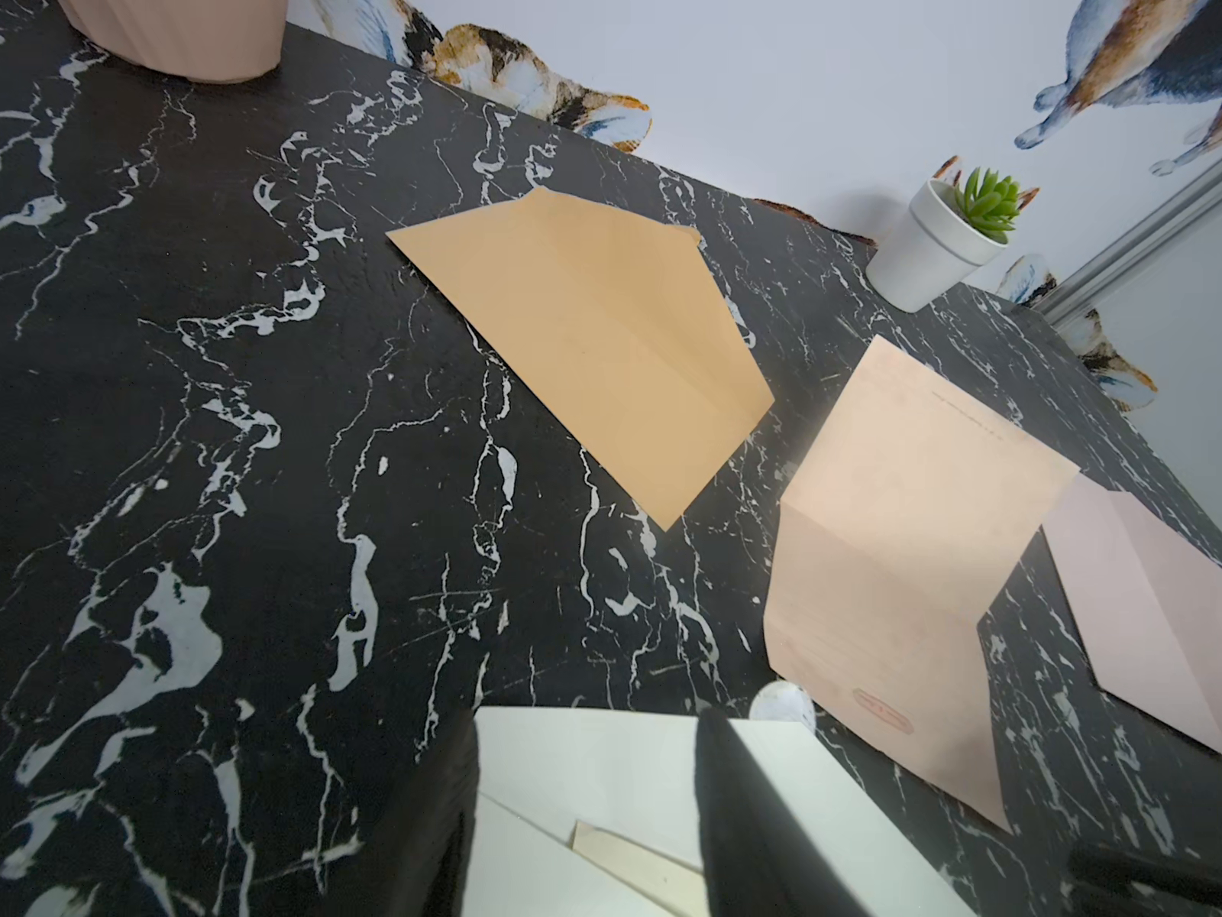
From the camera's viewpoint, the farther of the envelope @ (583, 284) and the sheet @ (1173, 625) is the sheet.
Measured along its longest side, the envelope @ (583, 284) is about 22 centimetres.
